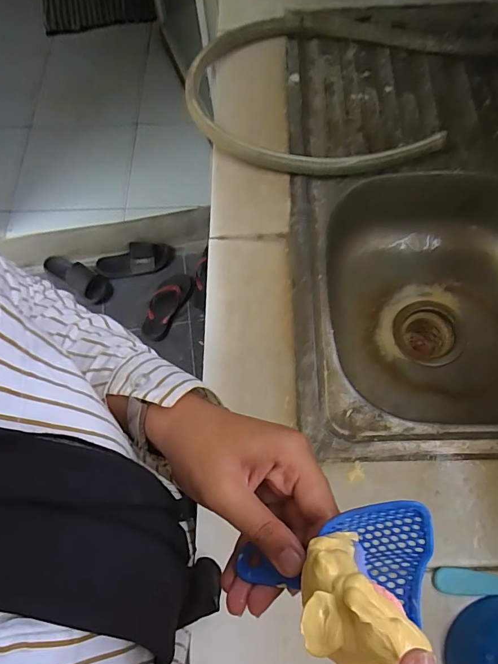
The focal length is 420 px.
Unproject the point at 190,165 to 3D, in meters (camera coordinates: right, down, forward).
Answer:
(-0.202, -0.570, 1.802)

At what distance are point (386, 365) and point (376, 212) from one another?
0.213m

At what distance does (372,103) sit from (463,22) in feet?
0.538

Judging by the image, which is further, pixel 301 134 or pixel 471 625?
pixel 301 134

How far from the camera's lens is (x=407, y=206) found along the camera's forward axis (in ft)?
2.077

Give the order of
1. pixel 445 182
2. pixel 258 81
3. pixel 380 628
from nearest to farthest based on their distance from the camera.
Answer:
pixel 380 628, pixel 445 182, pixel 258 81

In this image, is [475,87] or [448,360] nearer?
[448,360]

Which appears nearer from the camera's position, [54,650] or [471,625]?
[54,650]

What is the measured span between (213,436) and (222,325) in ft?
0.980

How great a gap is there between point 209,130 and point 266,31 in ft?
0.729

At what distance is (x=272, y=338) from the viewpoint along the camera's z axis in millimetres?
497

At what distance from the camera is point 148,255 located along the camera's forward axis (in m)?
1.581

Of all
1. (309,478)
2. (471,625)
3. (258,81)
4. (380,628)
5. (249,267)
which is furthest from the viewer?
(258,81)

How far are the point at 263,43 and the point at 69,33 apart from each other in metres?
1.525

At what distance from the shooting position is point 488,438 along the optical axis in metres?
0.408

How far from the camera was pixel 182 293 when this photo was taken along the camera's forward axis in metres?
1.455

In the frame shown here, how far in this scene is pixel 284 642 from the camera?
1.053ft

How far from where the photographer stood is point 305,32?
0.718m

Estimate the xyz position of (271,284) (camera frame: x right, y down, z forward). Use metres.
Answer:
(0.032, -0.045, 0.533)

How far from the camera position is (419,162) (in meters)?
0.610

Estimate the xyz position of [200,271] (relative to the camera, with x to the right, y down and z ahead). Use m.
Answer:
(-0.148, -0.163, 1.508)

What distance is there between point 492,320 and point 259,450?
531 millimetres

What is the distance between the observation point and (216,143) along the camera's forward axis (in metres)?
0.624
